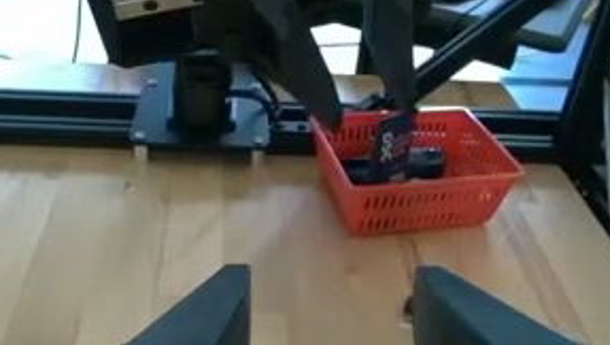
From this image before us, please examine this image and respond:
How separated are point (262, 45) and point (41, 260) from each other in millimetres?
304

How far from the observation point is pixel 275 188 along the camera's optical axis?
0.607 meters

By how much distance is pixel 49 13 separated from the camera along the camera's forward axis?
294.3cm

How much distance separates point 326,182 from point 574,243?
0.215 m

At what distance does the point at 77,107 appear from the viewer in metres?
0.658

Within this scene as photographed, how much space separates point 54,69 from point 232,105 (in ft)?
0.692

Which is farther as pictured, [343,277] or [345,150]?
[345,150]

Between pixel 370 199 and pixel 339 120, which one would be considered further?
pixel 370 199

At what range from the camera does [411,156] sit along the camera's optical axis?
600 millimetres

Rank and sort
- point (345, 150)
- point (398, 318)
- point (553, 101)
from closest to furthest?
point (398, 318)
point (345, 150)
point (553, 101)

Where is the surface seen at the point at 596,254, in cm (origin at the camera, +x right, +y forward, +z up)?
(23.7, 57.6, -6.7)

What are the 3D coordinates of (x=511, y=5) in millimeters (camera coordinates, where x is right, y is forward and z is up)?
(178, 607, 145)

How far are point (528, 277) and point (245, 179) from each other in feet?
0.816

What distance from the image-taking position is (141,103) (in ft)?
2.161

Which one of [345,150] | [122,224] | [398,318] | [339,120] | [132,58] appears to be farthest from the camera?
[345,150]

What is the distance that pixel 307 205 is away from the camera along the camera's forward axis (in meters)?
0.590

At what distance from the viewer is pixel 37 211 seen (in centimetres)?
54.6

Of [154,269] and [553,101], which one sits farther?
[553,101]

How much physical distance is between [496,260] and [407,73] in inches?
13.50

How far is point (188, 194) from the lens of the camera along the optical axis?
58.7 cm

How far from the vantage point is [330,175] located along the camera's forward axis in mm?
573

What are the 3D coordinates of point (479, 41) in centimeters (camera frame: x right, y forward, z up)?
(15.2, 61.5, 11.5)

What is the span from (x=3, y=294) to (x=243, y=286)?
0.427 metres
